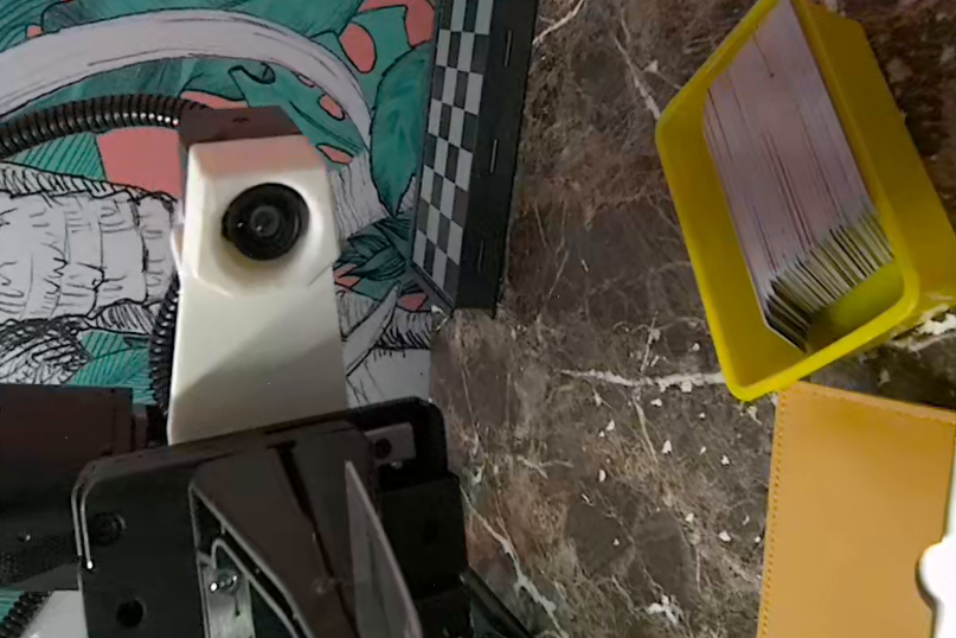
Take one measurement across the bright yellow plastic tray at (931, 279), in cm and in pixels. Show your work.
True size ≈ 9.3 cm
Edge pixels: (683, 230), (904, 129)
Apparent size = √((904 - 683)² + (230 - 129)²) = 243 px
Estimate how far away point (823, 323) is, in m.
0.299
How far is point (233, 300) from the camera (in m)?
0.205
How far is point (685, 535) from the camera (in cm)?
41.3
